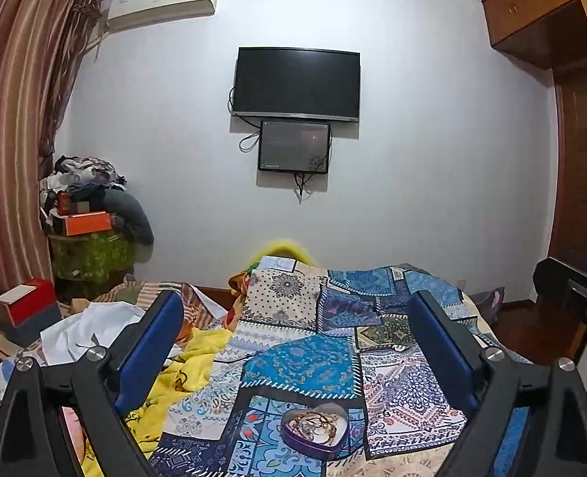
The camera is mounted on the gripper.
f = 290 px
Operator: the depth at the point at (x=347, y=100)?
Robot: 1.52 m.
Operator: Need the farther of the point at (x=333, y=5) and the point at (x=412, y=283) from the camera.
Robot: Looks like the point at (x=333, y=5).
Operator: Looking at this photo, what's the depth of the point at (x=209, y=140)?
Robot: Around 1.65 m.
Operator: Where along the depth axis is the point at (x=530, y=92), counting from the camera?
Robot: Roughly 1.49 m from the viewpoint.
